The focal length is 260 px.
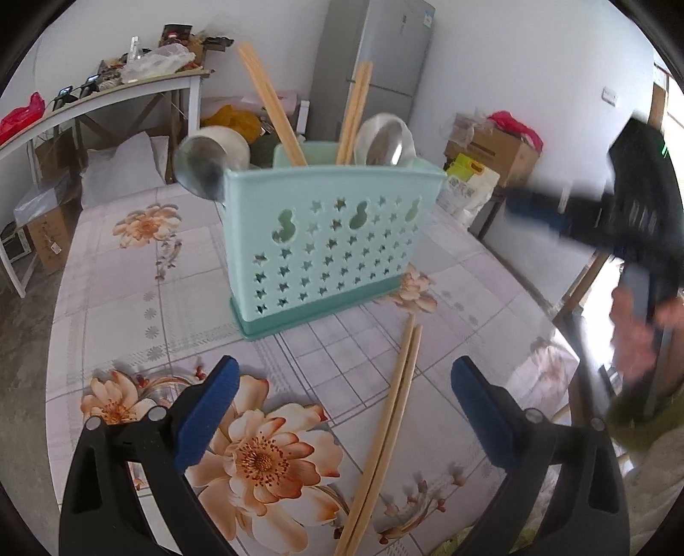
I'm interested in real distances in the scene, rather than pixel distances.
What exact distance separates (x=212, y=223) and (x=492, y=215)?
1.58m

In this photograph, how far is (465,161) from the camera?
115.9 centimetres

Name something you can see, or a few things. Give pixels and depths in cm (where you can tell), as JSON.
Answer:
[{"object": "grey fridge", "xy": [376, 64]}, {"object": "mint-green utensil holder", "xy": [329, 248], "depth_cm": 19.7}, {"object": "white desk", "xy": [107, 99]}, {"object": "floral tablecloth", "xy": [128, 308], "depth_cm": 20.1}]

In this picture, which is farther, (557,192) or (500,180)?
(500,180)

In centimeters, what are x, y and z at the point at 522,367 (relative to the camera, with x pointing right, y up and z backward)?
(20.8, -9.2, -24.4)

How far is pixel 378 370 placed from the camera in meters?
0.22

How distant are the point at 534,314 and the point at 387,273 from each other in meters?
0.26

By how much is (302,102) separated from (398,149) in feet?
6.39

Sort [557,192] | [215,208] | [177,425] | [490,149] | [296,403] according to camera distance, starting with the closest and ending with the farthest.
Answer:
[177,425], [557,192], [296,403], [215,208], [490,149]

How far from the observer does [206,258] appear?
27.6 cm

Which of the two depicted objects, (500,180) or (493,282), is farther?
(500,180)

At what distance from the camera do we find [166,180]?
3.699ft

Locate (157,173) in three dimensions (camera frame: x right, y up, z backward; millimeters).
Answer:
(-988, 615, -1047)

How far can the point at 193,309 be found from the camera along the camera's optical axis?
22.3 cm

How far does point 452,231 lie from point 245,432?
1.514ft

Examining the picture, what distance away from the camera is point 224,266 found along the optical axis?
273mm

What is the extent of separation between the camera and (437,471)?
153 millimetres

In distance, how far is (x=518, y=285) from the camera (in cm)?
37.4
